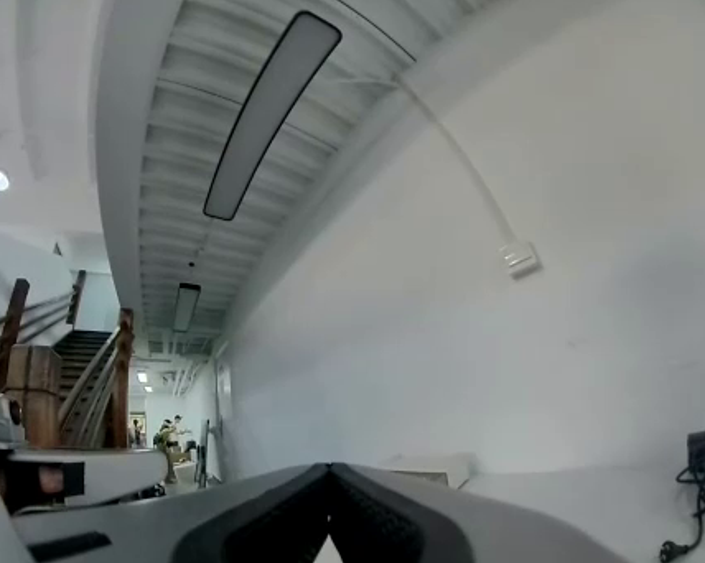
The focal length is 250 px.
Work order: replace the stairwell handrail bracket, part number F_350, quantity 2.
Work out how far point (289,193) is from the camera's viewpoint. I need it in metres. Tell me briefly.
Somewhere near 1.96 m.
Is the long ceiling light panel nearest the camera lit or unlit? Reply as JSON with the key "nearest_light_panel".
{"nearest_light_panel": "unlit"}
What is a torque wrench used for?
A torque wrench is used to tighten a nut or bolt to a set amount of turning force.
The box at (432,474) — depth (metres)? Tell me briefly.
Maybe 0.53 m.
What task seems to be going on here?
No clear task can be made out, as the camera mostly shows a blank white wall and the ceiling of a room.
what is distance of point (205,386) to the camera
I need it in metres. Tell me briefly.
Estimated at 3.80 m.
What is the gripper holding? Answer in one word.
Nothing
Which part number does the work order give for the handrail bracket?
The part number given for the handrail bracket is F_350.
